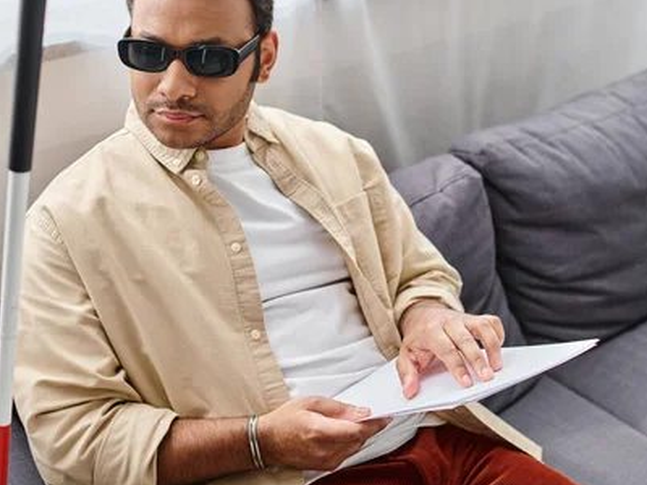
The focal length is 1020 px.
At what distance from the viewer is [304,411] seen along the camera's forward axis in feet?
4.50

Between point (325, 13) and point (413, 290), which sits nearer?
point (413, 290)

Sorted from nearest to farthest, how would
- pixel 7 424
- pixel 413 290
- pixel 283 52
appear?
pixel 7 424, pixel 413 290, pixel 283 52

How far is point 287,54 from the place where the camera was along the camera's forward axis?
2.03 metres

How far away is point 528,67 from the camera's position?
256cm

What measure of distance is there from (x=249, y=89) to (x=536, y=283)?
866 mm

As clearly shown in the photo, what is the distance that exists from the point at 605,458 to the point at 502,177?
58 centimetres

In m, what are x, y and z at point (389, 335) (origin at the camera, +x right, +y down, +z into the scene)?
(0.10, 0.15, 1.62)

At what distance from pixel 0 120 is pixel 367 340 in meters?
0.70

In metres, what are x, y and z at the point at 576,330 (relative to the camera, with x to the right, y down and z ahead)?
(0.53, 0.18, 2.13)

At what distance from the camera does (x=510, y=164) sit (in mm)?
2037

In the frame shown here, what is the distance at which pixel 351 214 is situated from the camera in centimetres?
165

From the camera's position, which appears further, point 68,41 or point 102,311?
point 68,41

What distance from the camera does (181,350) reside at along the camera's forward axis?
1433 millimetres

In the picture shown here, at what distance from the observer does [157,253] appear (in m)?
1.43

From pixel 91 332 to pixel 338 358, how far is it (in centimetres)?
39

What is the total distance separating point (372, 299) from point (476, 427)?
0.86 feet

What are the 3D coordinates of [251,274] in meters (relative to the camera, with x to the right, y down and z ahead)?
(-0.11, 0.05, 1.49)

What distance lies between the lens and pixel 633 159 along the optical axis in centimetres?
219

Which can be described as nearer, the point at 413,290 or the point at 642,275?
the point at 413,290

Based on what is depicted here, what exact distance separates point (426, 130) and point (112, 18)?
0.90 m

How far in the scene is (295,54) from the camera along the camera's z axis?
2.04 metres

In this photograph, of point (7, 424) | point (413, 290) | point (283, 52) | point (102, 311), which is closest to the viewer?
point (7, 424)
